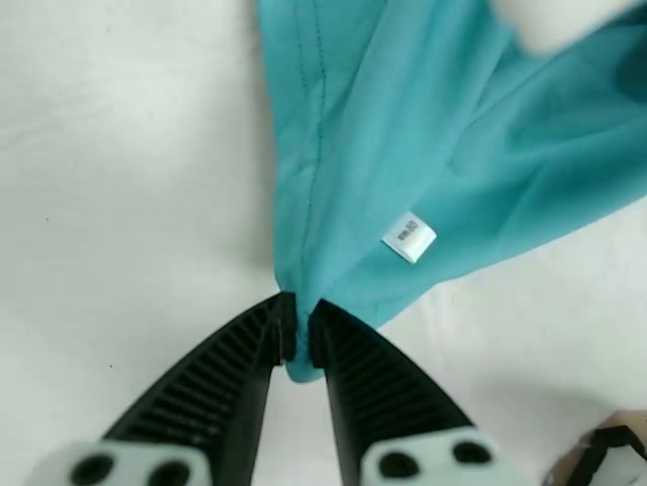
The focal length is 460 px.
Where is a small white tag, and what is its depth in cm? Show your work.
Location: (409, 235)
Edge pixels: (397, 252), (422, 221)
Size in the image = sqrt((422 - 397)^2 + (252 - 221)^2) = 40 px
Real size ≈ 1.5 cm
Depth = focal length * real size / size in the image = 460 * 1.5 / 40 = 17.2 cm
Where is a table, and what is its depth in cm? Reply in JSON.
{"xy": [122, 152], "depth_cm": 19.4}
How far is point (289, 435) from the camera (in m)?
0.230
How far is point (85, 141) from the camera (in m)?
0.195
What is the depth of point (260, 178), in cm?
19.0
